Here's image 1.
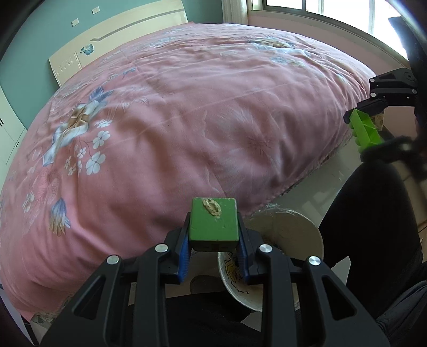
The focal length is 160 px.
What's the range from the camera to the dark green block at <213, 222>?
around 9.6 centimeters
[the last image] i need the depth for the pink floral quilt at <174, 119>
around 17.8 centimeters
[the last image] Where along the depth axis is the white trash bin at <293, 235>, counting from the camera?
around 41.9 centimeters
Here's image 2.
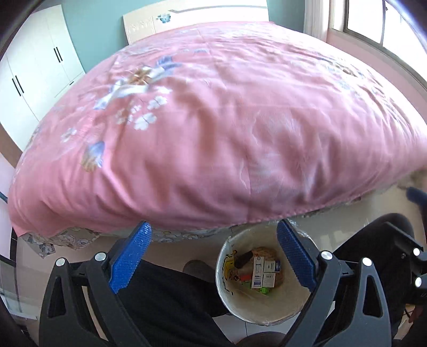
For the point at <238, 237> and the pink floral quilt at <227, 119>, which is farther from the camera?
the point at <238, 237>
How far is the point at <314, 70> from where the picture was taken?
around 26.9 centimeters
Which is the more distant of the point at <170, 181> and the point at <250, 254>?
the point at <250, 254>
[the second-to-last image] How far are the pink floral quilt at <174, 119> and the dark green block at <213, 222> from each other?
around 13.3 centimeters
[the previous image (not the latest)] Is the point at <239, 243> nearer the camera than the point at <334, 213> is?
yep
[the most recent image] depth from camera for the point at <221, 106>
around 19.2 centimeters
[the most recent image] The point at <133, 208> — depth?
around 19.0 centimeters
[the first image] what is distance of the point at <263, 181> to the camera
around 21.2 centimeters
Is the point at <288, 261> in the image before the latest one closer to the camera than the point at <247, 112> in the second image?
yep
